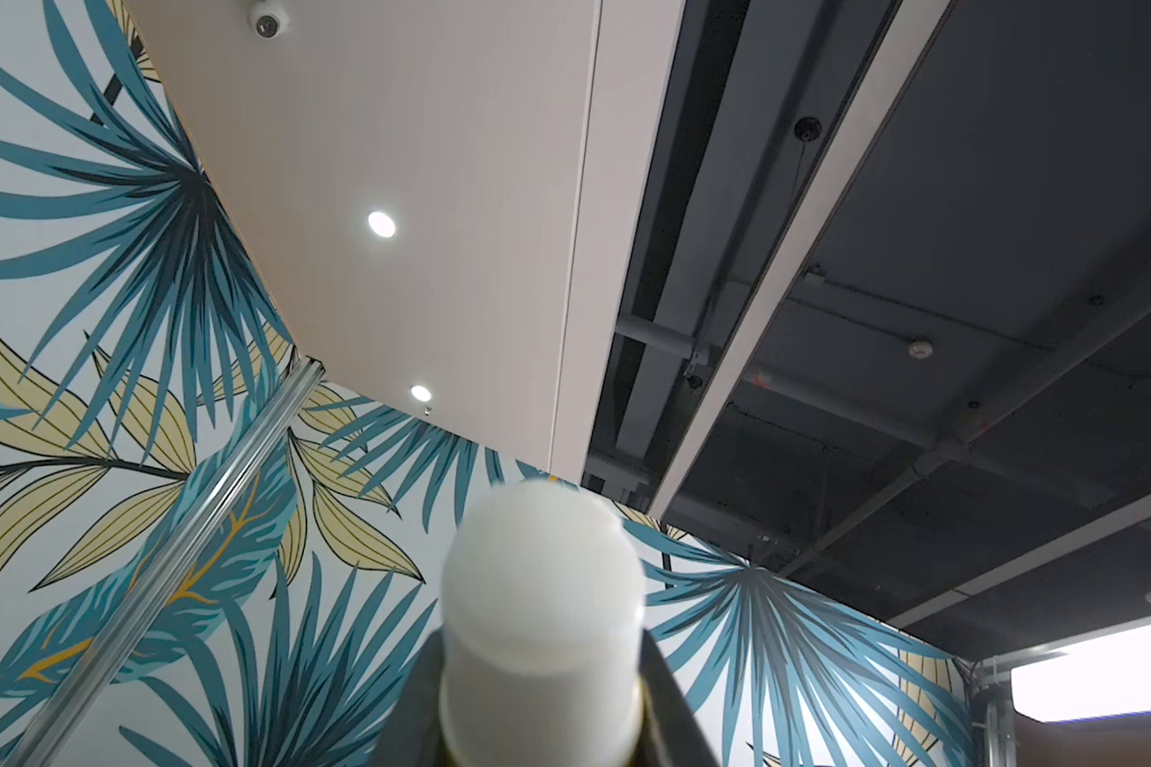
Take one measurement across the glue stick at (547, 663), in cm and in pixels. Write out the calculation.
True span ≈ 2.1 cm
Edge pixels: (444, 662), (638, 664)
Span in pixels = √((638 − 444)² + (664 − 662)²) = 194 px
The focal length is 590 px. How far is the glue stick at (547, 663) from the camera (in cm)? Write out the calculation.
Distance from the camera = focal length × true span / span in pixels = 590 × 2.1 / 194 = 6.4 cm
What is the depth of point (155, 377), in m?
0.697
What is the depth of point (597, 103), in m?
1.792
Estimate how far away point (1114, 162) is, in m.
2.215
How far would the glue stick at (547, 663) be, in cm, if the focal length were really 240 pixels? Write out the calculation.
Distance from the camera = focal length × true span / span in pixels = 240 × 2.1 / 194 = 2.6 cm
